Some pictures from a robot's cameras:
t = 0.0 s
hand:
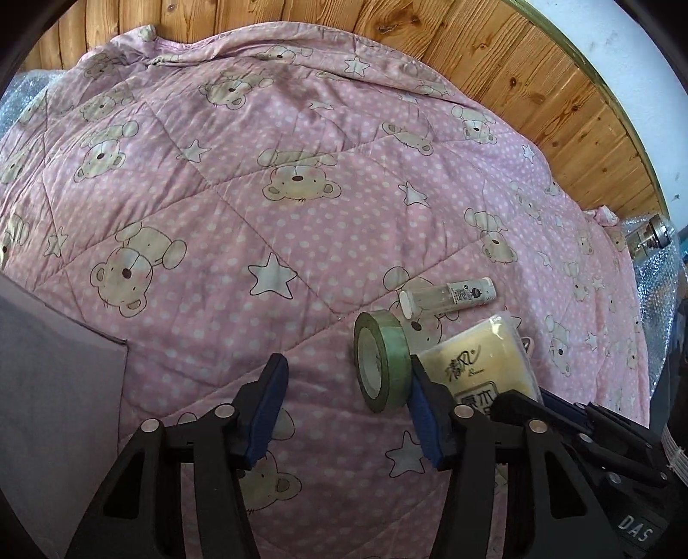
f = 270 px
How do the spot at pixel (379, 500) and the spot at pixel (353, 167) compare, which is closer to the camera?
spot at pixel (379, 500)
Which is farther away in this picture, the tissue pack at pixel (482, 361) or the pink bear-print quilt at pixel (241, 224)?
pink bear-print quilt
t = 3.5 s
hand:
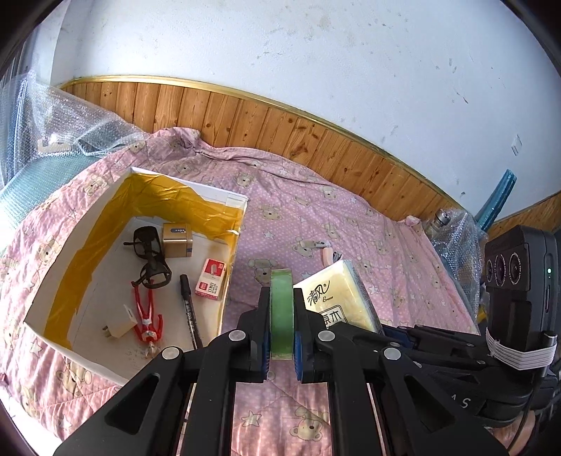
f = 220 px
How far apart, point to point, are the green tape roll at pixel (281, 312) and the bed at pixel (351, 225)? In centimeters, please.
60.4
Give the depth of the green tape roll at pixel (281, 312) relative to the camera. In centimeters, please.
9.2
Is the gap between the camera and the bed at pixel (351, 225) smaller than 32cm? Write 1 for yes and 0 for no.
0
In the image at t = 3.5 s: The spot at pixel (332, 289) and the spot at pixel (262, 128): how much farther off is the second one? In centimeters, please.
45.5
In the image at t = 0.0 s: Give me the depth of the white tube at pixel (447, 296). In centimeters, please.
16.7
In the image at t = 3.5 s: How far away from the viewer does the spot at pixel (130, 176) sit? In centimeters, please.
29.6
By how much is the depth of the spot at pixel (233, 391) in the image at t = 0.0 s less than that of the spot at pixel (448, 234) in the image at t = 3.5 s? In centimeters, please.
66.4
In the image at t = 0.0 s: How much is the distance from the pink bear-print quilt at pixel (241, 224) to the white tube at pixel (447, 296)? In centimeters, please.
14.1
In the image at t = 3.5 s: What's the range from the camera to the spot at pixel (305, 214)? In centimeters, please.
59.3
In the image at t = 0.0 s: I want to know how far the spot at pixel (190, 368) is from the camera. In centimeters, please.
11.3
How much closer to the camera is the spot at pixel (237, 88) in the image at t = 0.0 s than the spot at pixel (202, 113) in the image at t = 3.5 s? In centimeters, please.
38.1
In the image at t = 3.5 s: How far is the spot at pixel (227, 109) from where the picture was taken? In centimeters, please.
55.3
